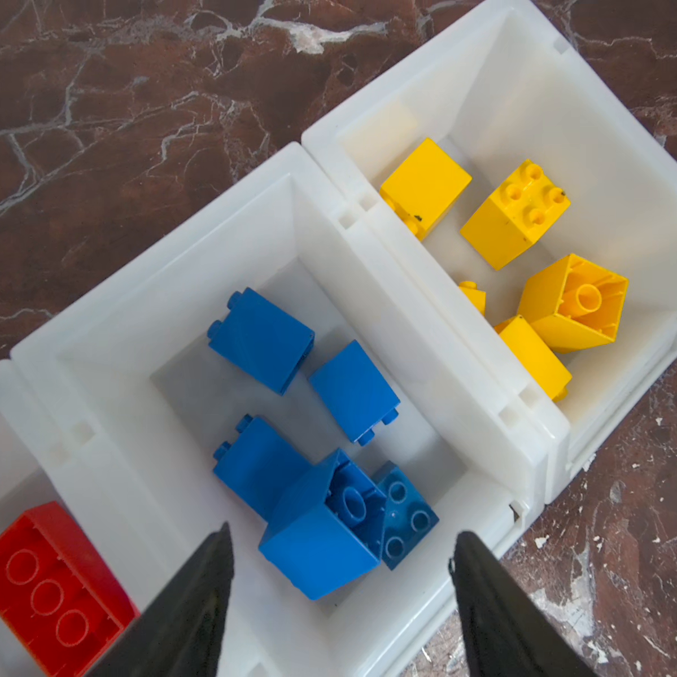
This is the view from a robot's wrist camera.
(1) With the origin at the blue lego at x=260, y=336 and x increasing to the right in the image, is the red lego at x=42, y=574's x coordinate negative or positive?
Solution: Negative.
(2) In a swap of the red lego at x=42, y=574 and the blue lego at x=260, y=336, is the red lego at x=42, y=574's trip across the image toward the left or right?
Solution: Right.
